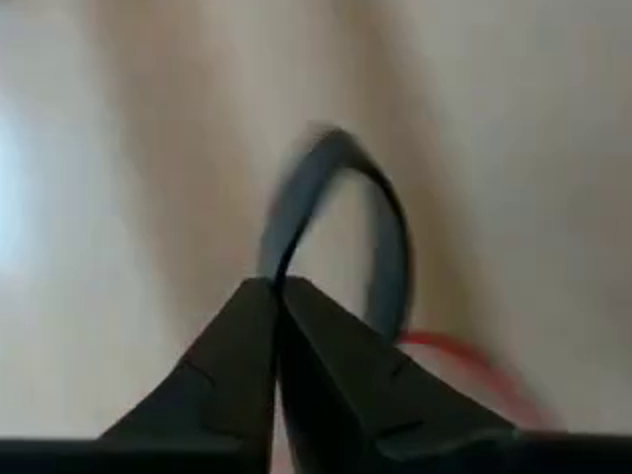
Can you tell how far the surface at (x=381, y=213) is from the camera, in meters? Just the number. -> 0.159
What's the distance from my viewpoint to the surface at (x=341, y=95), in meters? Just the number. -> 0.160
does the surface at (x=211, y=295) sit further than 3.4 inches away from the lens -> Yes
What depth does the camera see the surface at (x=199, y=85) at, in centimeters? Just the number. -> 17.4
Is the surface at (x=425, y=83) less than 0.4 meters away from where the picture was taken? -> Yes
